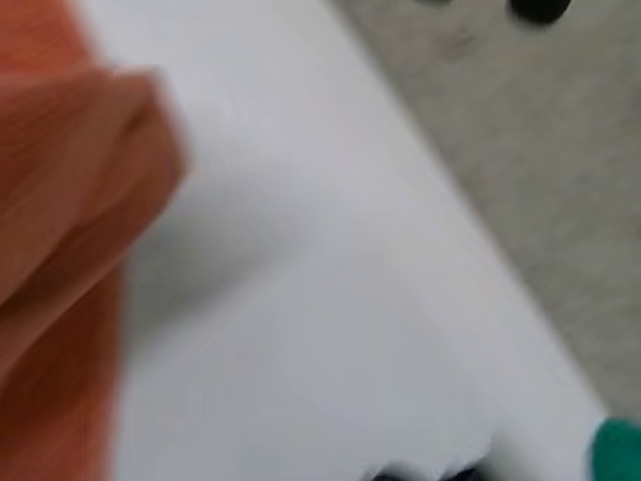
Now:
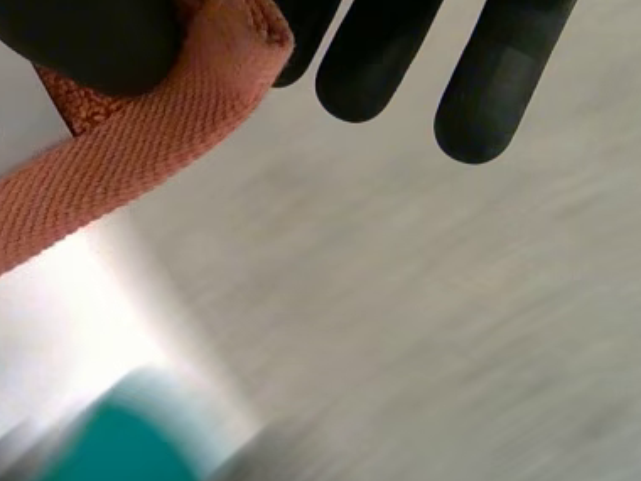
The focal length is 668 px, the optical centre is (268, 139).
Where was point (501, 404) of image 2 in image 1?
out of view
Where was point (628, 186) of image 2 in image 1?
out of view
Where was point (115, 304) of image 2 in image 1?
[529, 294]
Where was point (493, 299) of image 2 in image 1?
out of view
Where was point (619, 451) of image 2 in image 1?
out of view
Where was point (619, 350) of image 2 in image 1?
out of view
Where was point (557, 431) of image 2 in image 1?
out of view
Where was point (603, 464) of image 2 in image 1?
out of view
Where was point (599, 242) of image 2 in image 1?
out of view
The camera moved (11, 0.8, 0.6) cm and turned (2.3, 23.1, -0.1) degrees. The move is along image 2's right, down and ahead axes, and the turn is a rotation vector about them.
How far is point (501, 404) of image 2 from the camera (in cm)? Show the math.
In image 1: out of view, so can't triangulate
Depth by eye ≈ 55.4 cm
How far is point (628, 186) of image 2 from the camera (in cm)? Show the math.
In image 1: out of view, so can't triangulate
Depth by eye ≈ 50.6 cm
